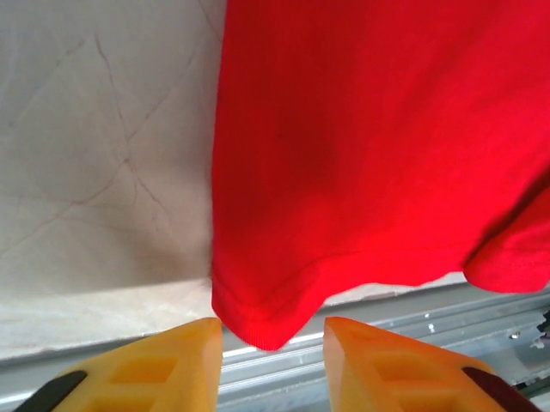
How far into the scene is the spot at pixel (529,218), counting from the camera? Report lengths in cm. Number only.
11.0
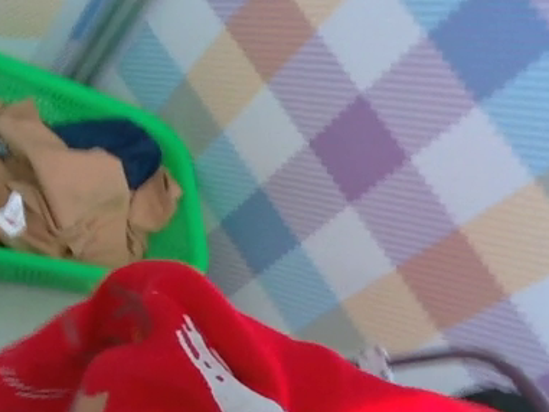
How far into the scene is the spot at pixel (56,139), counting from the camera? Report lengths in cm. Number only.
63.2
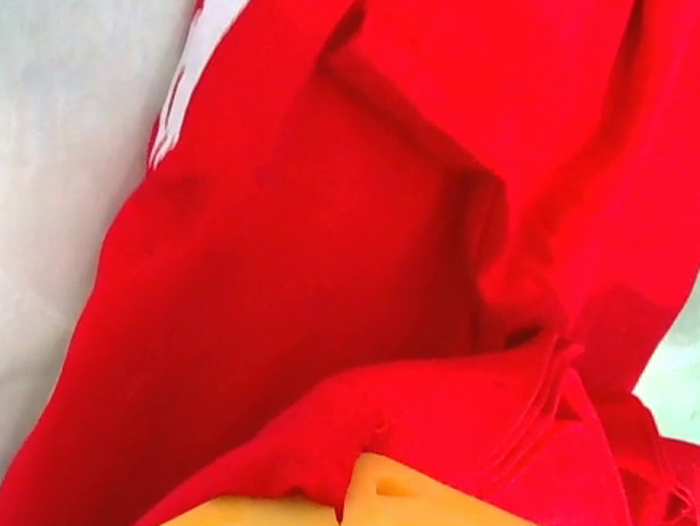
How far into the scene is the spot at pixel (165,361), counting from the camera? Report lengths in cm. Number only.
13.3
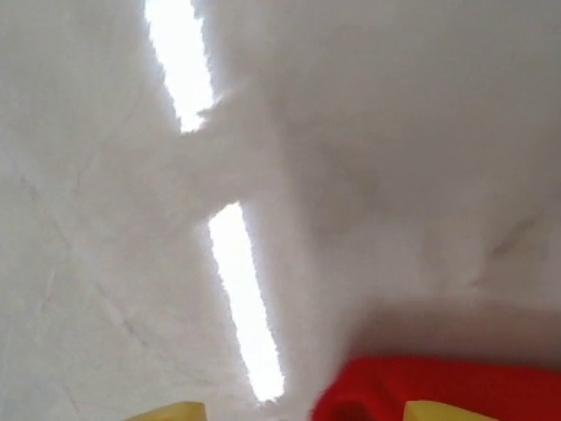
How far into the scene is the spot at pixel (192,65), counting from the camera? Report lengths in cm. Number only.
9.7
